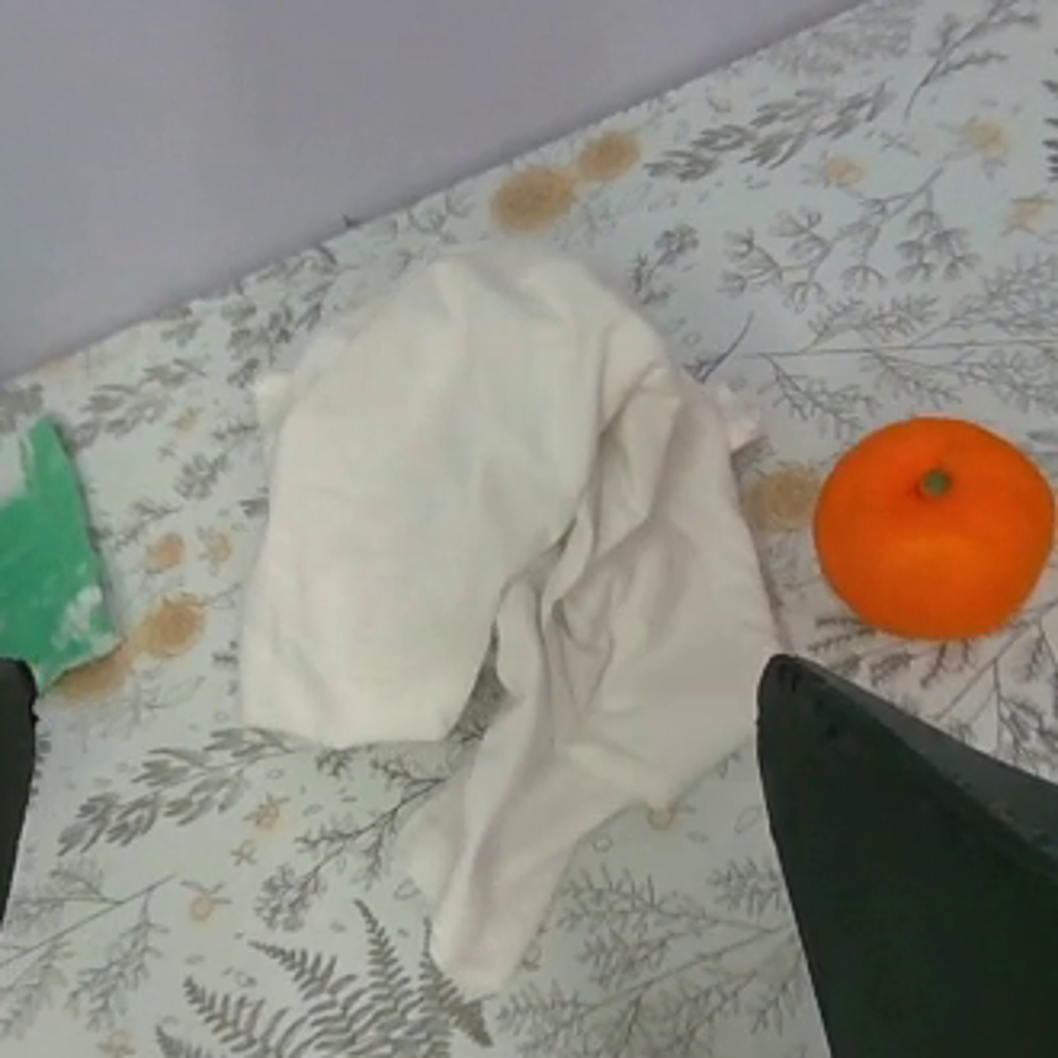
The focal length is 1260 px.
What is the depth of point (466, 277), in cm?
44.8
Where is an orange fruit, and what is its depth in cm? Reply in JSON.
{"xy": [934, 527], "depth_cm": 39.2}
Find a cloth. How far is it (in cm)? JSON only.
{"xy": [495, 559], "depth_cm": 42.9}
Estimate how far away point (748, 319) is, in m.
0.515
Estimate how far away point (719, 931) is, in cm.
41.1
